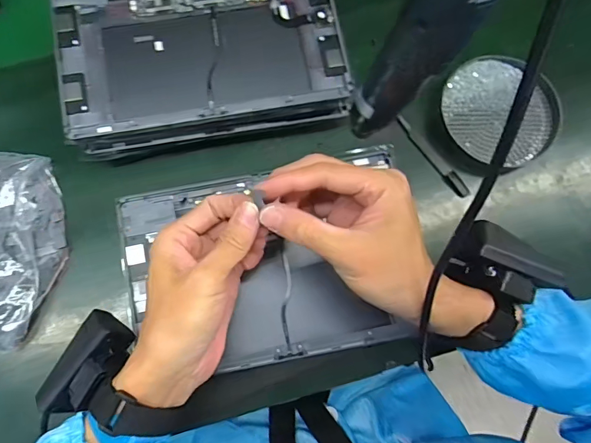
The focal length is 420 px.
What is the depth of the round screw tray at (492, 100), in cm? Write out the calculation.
Edge pixels: (438, 112), (561, 112)
Physical size ≈ 12.0 cm
Apparent size = 561 - 438 = 123 px
Distance from the camera = focal length · physical size / apparent size = 420 · 12.0 / 123 = 41.0 cm
